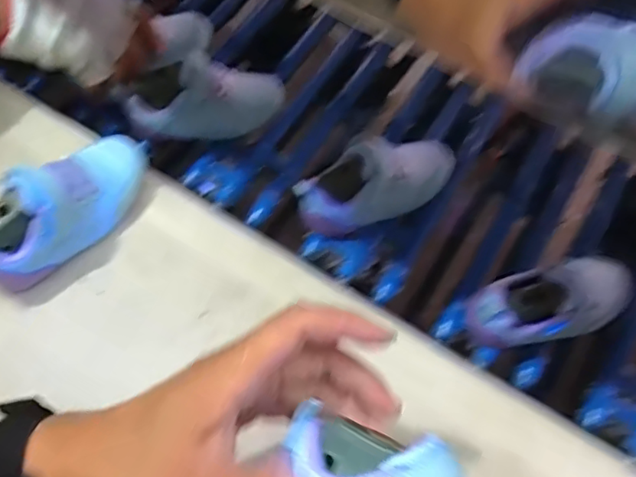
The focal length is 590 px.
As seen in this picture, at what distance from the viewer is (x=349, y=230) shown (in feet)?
1.791

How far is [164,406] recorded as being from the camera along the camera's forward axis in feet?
0.914

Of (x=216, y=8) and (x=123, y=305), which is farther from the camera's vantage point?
(x=216, y=8)

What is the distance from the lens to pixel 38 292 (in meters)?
0.443

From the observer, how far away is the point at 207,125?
56.3cm

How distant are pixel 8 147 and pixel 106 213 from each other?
136mm

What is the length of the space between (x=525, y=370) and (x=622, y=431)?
0.090m

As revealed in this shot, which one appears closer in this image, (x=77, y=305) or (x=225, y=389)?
(x=225, y=389)

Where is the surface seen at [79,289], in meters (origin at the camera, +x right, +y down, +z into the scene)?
(-0.187, 0.040, 0.450)

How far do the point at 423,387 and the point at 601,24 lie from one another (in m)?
0.286

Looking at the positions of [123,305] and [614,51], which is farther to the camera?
[123,305]

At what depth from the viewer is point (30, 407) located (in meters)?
0.302

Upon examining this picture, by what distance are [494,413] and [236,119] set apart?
0.349 metres

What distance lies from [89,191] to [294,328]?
0.236m

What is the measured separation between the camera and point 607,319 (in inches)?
20.81

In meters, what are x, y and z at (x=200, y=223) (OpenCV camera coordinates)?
(-0.097, -0.012, 0.480)

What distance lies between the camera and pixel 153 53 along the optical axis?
57.6cm

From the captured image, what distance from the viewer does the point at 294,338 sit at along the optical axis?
0.943 ft

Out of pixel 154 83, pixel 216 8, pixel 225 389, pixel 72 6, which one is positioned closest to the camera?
pixel 225 389

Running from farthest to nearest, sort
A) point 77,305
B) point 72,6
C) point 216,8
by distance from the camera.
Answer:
1. point 216,8
2. point 72,6
3. point 77,305

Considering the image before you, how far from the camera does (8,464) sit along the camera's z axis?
26.9 cm

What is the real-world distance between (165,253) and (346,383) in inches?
8.40

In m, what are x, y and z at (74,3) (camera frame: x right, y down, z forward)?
(-0.211, -0.204, 0.497)
